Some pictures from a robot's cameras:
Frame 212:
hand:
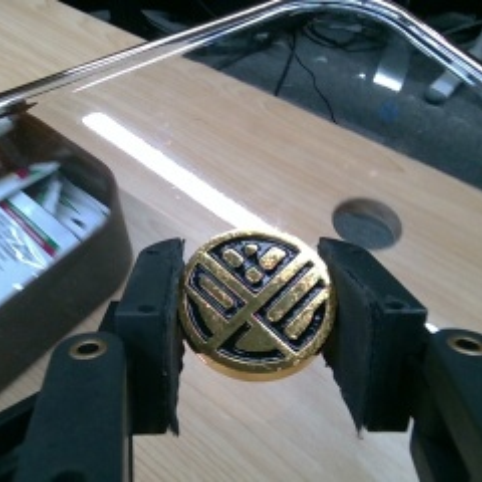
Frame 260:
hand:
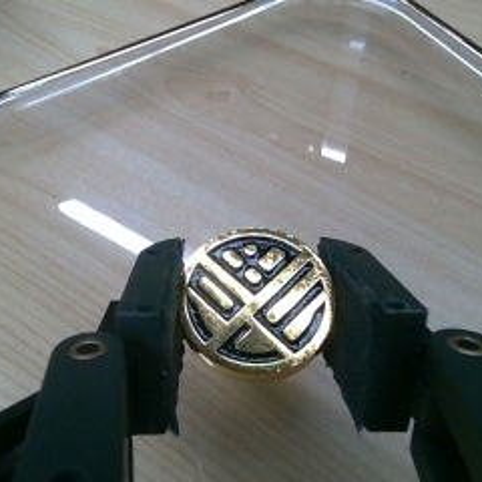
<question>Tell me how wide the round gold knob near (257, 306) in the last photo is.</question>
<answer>2.7 centimeters.</answer>
